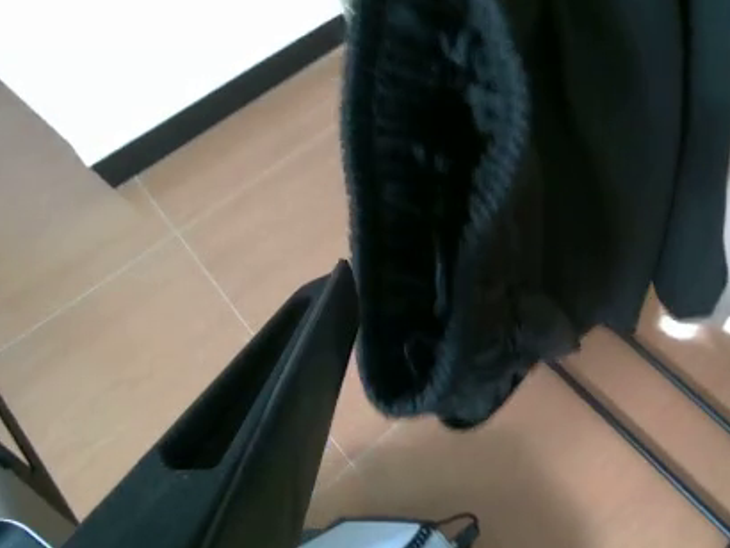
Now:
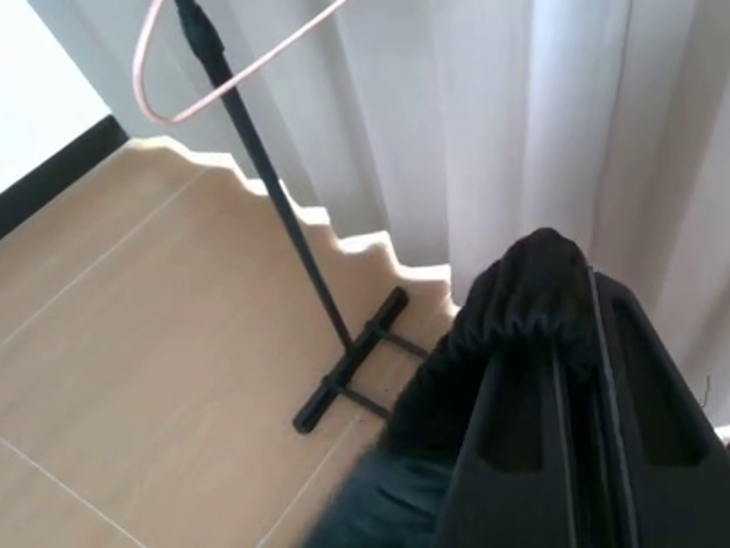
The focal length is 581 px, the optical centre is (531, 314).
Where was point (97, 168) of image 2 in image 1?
[320, 63]
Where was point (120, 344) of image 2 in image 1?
[313, 224]
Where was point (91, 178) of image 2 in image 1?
[314, 72]
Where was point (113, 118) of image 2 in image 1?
[342, 18]
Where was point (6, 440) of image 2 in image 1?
[215, 284]
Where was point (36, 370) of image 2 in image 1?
[246, 232]
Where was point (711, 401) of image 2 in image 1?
out of view
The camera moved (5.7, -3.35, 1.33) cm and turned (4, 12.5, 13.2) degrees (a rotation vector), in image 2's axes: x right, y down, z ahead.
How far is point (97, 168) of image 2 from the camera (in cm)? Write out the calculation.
In image 1: (320, 63)
Lens distortion: too large to triangulate
Estimated depth ≈ 162.5 cm
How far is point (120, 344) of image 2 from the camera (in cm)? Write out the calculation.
In image 1: (313, 224)
Lens distortion: too large to triangulate
Estimated depth ≈ 135.2 cm
